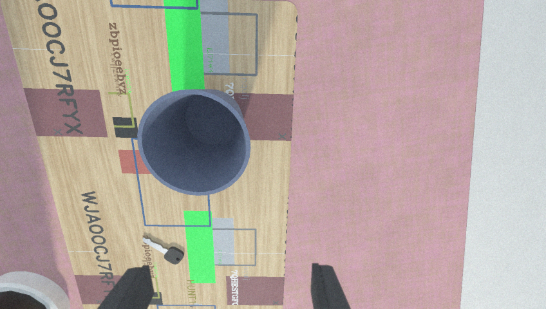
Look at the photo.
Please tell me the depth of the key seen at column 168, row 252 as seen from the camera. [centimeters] 32.8 centimeters.
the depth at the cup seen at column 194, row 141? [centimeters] 27.6 centimeters.
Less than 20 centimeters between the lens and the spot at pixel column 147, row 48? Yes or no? No.
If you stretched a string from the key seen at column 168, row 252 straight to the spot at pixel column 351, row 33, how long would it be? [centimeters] 28.8 centimeters.
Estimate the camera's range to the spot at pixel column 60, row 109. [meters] 0.273 meters.
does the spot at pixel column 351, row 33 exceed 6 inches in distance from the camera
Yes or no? Yes.
